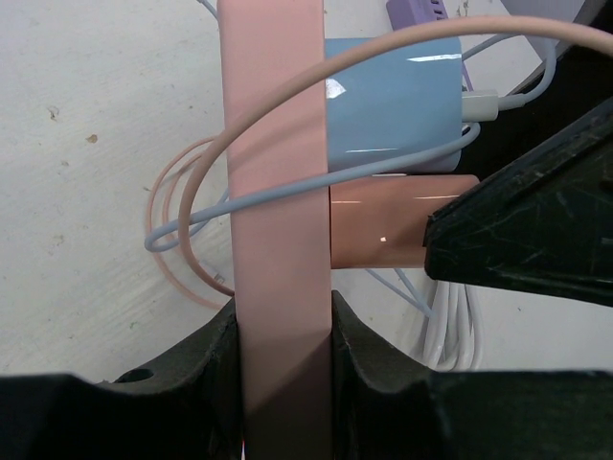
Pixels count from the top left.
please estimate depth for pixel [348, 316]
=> 113mm
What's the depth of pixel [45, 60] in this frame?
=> 244mm
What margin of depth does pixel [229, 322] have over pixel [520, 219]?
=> 36mm
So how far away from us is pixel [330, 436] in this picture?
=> 109mm
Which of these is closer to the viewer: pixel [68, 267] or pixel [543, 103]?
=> Pixel [543, 103]
